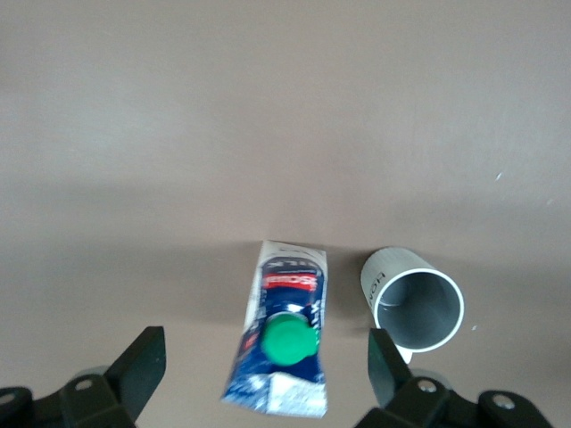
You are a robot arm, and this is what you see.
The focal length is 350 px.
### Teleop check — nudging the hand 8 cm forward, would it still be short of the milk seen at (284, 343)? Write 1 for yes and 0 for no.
0

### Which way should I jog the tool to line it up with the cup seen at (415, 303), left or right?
right

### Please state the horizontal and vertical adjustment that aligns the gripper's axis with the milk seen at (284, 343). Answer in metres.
right: 0.008 / down: 0.022

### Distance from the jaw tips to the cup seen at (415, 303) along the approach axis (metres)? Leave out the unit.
0.226

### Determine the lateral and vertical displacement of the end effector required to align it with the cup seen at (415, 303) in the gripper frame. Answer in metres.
right: 0.155 / down: 0.056

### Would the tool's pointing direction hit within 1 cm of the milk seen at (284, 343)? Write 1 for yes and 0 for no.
0

